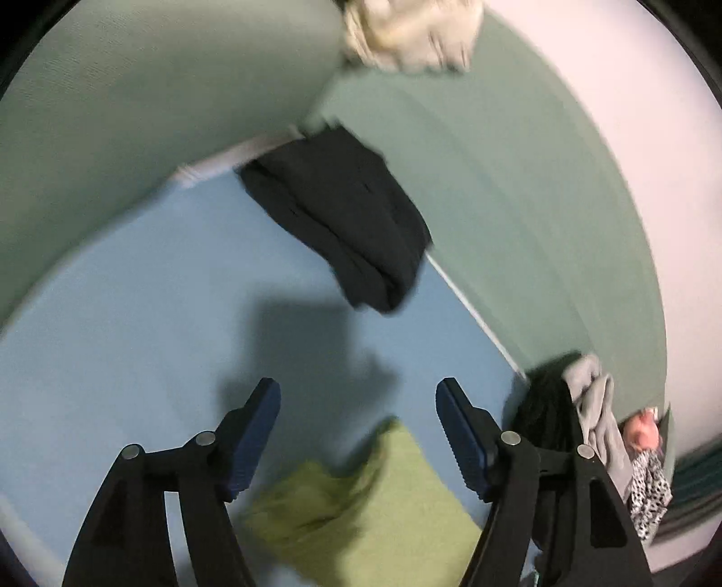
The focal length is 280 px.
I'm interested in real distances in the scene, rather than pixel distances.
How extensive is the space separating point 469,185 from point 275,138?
29.5 centimetres

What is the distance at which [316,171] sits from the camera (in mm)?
265

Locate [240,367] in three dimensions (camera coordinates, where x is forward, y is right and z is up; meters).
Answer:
(0.201, -0.091, -0.049)

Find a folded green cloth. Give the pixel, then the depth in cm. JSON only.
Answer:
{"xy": [365, 510], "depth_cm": 17.8}

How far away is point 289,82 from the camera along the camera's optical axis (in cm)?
24.9

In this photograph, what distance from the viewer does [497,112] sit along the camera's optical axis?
29.4cm

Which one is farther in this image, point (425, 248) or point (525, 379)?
point (525, 379)

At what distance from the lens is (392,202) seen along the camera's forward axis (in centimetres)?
32.1

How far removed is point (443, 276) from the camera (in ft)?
1.459

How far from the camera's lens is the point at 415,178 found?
39.8 cm

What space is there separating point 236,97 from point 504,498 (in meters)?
0.336

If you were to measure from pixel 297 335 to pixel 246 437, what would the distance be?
0.176 metres

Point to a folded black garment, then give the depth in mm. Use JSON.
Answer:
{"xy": [342, 216], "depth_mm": 270}

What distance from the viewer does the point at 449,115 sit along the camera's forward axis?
32.3cm

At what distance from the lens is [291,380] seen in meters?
0.222

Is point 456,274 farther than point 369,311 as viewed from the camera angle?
Yes

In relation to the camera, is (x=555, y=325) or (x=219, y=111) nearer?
(x=219, y=111)

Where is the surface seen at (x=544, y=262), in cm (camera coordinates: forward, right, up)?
(39.8, 32.3, 7.3)

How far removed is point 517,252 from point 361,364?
331 millimetres

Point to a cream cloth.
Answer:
(406, 32)
